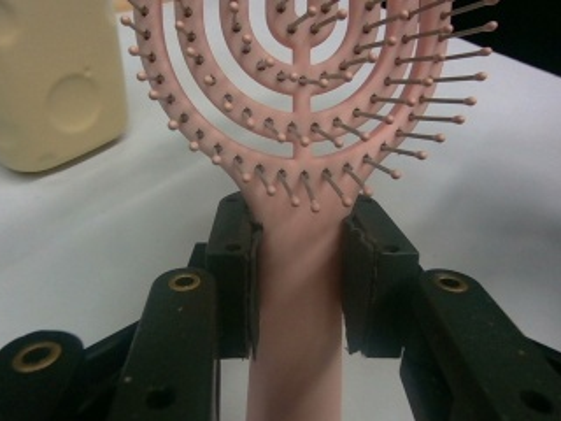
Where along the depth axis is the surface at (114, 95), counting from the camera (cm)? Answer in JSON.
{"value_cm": 22.3}
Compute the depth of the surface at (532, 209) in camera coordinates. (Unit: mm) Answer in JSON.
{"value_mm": 272}
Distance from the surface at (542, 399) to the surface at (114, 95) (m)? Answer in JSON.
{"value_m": 0.237}
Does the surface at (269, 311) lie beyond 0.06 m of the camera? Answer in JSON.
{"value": true}
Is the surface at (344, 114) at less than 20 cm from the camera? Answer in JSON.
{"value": true}
